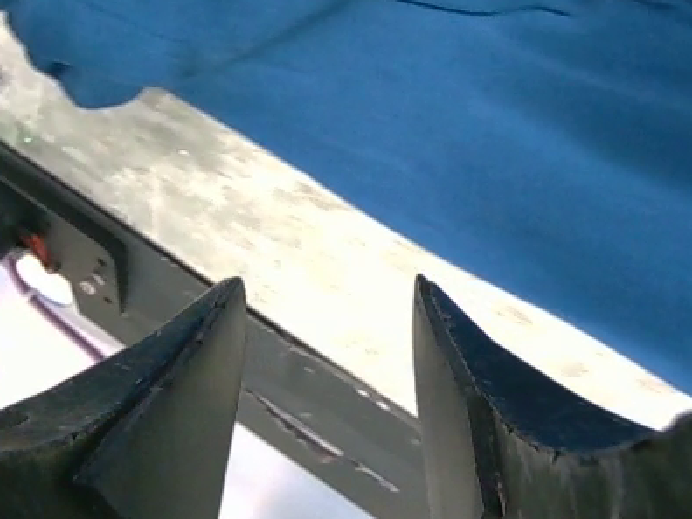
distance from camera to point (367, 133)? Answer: ~20.7 cm.
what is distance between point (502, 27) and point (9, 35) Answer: ~24.2 cm.
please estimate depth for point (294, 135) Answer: ~22.5 cm.
